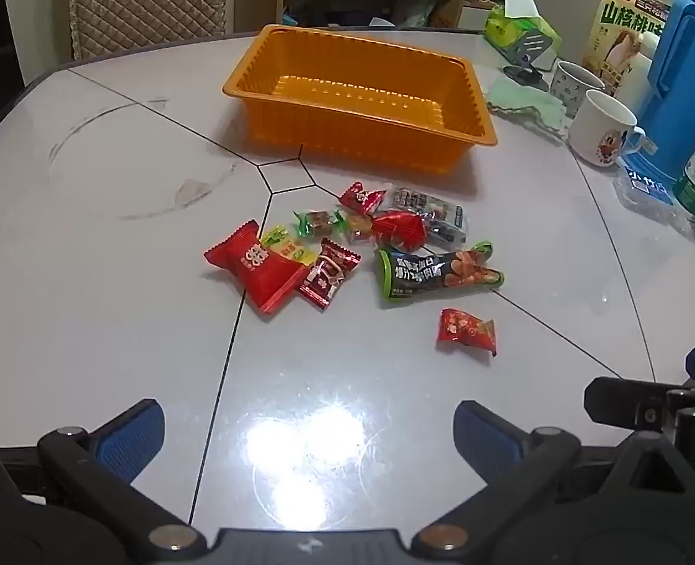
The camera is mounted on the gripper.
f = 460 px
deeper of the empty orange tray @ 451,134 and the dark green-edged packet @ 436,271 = the empty orange tray
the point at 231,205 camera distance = 41 centimetres
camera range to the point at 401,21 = 138 centimetres
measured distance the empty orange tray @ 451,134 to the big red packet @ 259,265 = 23 centimetres
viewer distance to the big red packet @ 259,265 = 34 centimetres
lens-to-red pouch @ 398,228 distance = 36 centimetres
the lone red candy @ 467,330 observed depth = 34 centimetres
